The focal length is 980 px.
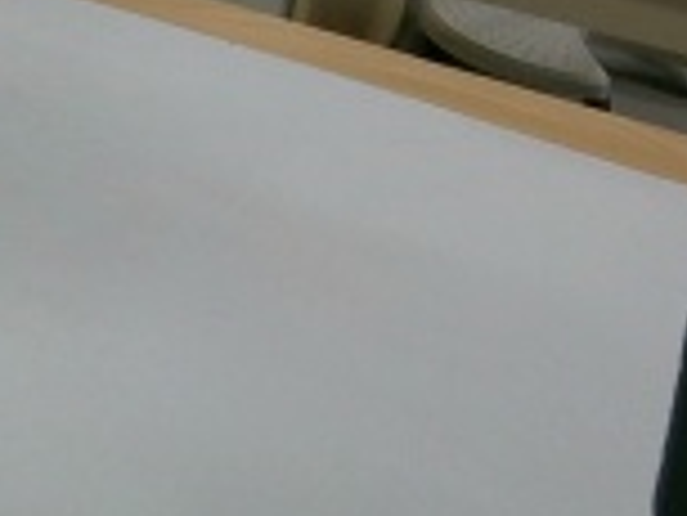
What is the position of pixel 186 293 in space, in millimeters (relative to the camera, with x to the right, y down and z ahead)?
(-47, 11, 287)

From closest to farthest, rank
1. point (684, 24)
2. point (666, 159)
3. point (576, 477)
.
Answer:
point (576, 477)
point (666, 159)
point (684, 24)

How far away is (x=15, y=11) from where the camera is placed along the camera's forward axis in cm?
43.6

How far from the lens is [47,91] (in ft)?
1.239

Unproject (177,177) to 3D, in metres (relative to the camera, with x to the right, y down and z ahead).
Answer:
(-0.059, -0.028, 0.341)

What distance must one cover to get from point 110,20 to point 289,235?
0.185m

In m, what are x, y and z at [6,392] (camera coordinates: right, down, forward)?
(-0.086, 0.034, 0.238)

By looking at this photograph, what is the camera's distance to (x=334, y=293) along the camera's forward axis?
0.301 metres

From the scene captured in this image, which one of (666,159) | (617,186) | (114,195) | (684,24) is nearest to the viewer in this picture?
(114,195)

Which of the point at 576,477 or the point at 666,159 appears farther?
the point at 666,159

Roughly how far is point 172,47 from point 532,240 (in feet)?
0.602

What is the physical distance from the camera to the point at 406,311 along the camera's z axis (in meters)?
0.299

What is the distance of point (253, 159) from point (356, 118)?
5.9 cm

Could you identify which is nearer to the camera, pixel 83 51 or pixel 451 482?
pixel 451 482

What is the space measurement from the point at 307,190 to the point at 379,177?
0.031 meters

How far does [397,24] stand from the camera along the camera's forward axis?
2088 mm

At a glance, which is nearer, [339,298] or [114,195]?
[339,298]

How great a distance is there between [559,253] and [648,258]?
3.1 cm

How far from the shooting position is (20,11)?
437 mm

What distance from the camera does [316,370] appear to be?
26.9cm

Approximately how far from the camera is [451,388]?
0.901ft

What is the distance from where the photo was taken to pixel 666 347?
310 mm

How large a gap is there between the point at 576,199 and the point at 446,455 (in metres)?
0.153
